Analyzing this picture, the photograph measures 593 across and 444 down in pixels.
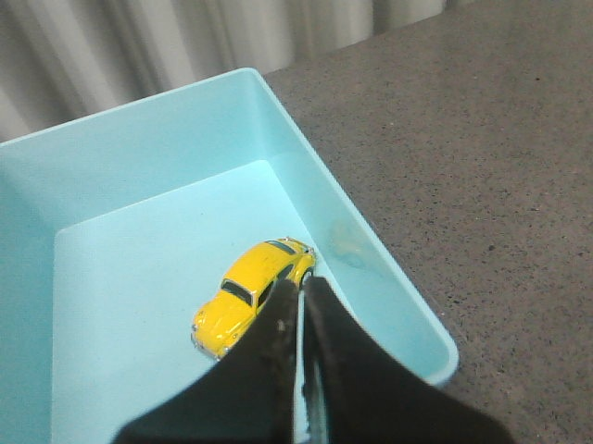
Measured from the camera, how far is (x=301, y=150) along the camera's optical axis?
325 millimetres

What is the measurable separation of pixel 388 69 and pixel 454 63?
0.08 m

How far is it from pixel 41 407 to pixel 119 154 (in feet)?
0.67

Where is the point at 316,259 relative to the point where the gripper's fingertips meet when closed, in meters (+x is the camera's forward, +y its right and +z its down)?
(0.248, 0.016, 0.012)

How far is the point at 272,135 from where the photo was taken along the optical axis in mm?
398

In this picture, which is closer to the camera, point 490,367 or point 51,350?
point 490,367

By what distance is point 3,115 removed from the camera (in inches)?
21.05

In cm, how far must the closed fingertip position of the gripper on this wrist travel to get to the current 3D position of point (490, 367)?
23.0

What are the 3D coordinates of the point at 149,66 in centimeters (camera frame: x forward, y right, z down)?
(56.8, -18.2, -17.0)

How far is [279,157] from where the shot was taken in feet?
1.33

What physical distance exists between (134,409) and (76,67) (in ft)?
1.34

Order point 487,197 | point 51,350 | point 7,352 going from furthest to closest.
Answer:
1. point 487,197
2. point 51,350
3. point 7,352

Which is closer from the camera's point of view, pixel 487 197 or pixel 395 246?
pixel 395 246

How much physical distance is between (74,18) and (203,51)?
148 mm

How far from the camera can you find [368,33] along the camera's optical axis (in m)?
0.65

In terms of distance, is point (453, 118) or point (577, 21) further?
point (577, 21)

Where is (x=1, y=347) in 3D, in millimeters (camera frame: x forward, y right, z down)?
(288, -185, 90)

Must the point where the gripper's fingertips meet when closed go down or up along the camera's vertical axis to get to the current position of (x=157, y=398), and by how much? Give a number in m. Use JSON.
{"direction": "down", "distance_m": 0.096}

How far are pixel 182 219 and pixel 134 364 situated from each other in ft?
0.45

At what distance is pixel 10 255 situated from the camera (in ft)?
1.12

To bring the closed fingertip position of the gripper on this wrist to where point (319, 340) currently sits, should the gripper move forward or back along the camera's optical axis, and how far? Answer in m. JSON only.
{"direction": "back", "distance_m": 0.035}

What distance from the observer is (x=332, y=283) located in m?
0.35

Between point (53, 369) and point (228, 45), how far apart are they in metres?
0.42

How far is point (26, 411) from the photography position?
11.26 inches

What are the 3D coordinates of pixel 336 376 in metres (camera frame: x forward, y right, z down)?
(0.068, 0.006, 0.026)

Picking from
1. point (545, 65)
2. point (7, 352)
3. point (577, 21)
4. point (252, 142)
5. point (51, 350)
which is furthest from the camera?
point (577, 21)

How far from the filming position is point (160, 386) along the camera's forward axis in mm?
311
